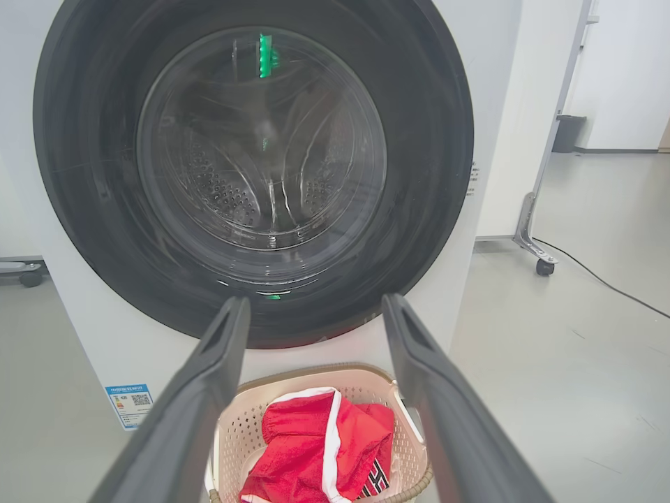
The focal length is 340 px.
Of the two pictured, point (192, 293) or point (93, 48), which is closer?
point (93, 48)

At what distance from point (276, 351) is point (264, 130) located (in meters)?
0.305

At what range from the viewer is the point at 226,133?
1.148 feet

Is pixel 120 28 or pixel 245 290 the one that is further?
pixel 245 290

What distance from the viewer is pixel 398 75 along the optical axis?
0.317m

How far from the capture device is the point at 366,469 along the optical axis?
41.1 cm

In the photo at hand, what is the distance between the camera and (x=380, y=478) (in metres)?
0.415

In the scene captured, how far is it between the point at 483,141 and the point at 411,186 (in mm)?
103

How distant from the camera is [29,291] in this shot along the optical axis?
80.1 cm

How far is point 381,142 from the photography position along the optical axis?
353mm

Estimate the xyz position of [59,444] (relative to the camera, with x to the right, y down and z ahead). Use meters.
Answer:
(-0.435, 0.308, 0.501)

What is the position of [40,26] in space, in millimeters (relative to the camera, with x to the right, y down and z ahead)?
(-232, -178, 238)

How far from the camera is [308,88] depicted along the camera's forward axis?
33.8 centimetres

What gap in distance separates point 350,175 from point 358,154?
2.4 centimetres

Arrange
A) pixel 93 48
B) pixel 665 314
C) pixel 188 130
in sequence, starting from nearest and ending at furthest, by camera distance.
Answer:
1. pixel 93 48
2. pixel 188 130
3. pixel 665 314

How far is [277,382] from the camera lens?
1.610ft

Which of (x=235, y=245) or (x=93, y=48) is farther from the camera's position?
(x=235, y=245)

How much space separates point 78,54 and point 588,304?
104.6 centimetres

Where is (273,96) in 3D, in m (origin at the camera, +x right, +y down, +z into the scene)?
(-0.062, -0.158, 0.338)

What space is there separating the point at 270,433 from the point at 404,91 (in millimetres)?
428

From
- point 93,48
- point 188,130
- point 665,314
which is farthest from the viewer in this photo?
point 665,314

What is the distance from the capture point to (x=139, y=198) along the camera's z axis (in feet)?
1.070

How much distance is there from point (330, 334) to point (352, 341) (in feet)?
0.307
